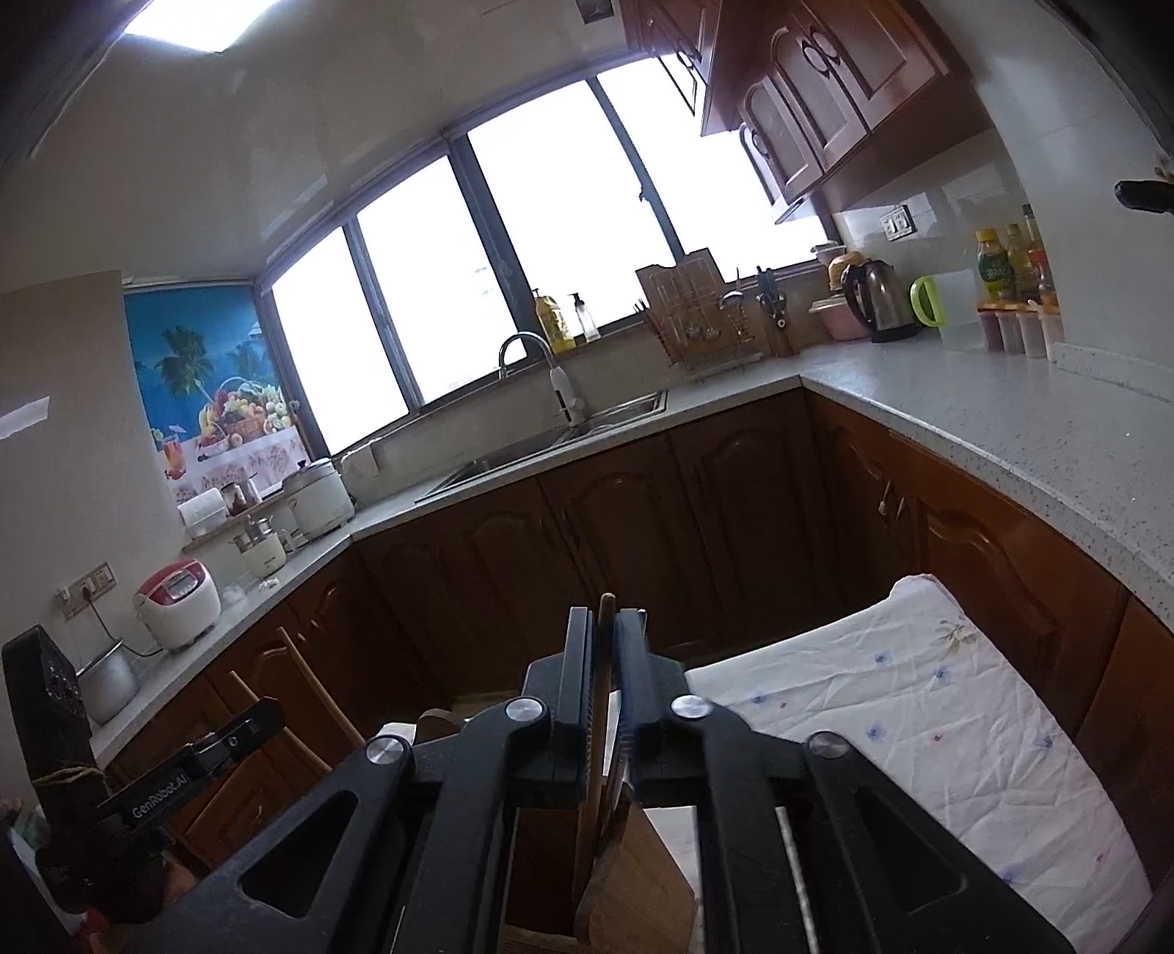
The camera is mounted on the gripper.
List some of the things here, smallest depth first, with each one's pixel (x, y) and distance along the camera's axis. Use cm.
electric kettle: [873, 291]; 95.4 cm
pink plastic container: [837, 318]; 117.4 cm
silver faucet: [573, 407]; 150.9 cm
condiment bottle: [549, 315]; 155.2 cm

